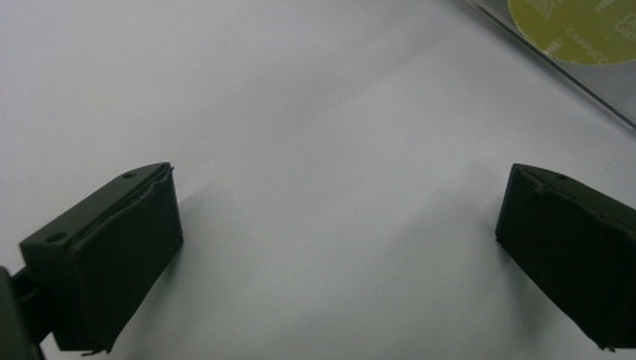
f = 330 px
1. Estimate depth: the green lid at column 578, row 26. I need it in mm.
103 millimeters
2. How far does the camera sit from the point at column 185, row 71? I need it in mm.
122 millimeters
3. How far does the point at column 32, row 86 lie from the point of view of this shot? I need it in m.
0.120 meters
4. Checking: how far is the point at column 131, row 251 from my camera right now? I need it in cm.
6.7 centimeters
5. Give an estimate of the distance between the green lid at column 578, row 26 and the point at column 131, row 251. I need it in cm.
14.2 centimeters
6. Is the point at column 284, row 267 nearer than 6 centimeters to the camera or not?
no
